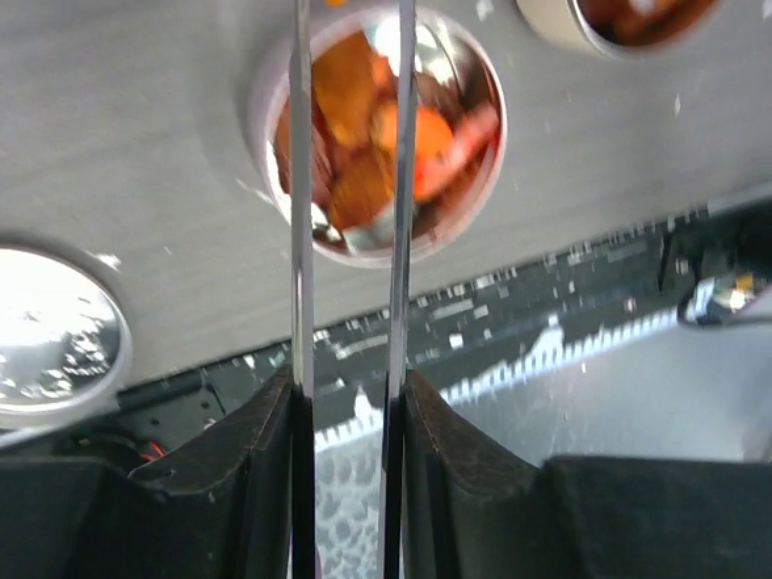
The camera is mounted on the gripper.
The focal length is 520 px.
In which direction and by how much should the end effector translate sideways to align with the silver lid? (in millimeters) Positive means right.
-212
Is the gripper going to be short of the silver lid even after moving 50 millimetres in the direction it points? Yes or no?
yes
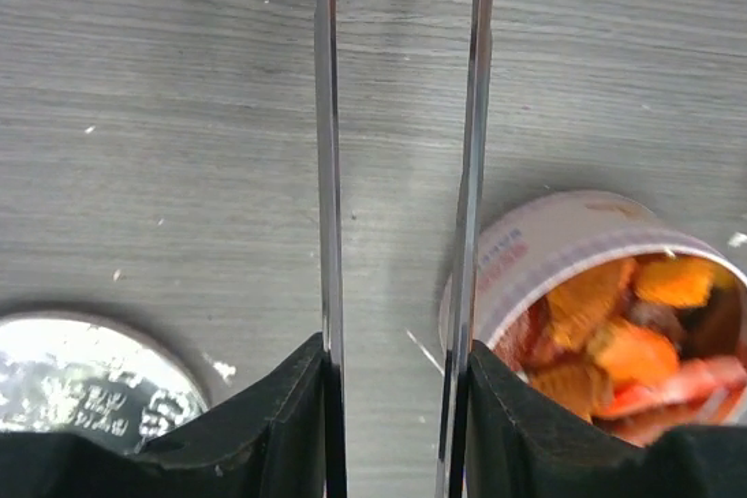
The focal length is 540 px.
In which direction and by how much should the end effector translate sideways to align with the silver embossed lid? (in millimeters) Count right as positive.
-156
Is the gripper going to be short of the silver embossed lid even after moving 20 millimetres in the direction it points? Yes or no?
yes
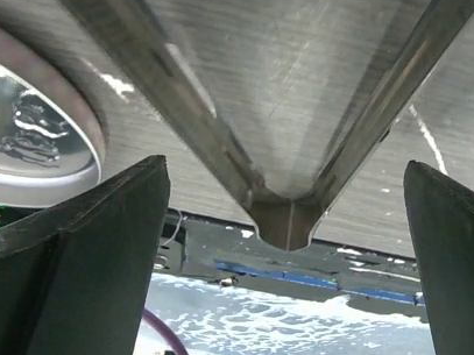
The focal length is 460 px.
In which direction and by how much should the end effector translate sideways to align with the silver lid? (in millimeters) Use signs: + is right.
-117
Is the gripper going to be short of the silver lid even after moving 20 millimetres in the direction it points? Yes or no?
yes
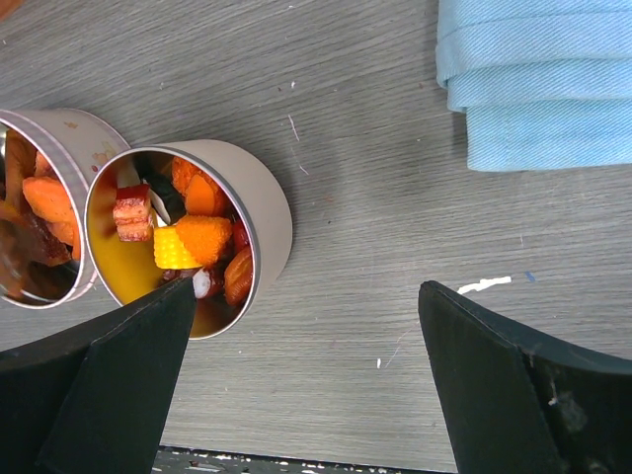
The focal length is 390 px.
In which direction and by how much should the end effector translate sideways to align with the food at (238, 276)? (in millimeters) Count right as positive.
-41
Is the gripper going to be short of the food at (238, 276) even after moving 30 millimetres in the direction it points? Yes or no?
yes
